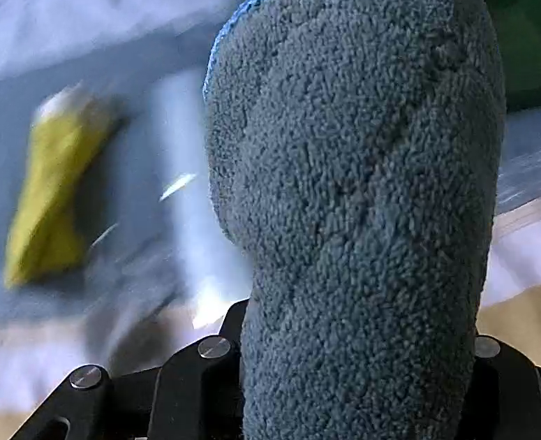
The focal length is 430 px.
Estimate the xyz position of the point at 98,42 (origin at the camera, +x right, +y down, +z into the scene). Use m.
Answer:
(-0.203, -0.191, 0.439)

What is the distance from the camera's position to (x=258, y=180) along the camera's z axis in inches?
2.92

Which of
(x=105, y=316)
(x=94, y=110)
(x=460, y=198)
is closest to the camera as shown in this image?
(x=460, y=198)

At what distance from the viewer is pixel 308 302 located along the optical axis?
0.065 m

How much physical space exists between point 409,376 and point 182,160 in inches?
12.25

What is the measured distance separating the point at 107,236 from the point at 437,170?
0.299 m

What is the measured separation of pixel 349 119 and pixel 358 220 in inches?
0.62

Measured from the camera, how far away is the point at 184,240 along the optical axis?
1.029 ft

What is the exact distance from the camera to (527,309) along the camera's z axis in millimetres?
258

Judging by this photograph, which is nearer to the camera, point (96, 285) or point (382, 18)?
point (382, 18)

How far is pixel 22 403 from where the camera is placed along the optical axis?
25.9 centimetres

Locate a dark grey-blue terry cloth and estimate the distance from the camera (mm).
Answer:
(352, 190), 64 mm

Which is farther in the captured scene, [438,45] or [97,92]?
[97,92]

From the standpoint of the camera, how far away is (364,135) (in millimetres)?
65

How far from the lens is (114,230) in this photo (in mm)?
323

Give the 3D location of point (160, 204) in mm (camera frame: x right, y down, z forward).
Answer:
(-86, -10, 330)

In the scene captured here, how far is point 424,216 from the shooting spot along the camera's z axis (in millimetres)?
62

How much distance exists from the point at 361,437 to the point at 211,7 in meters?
0.486
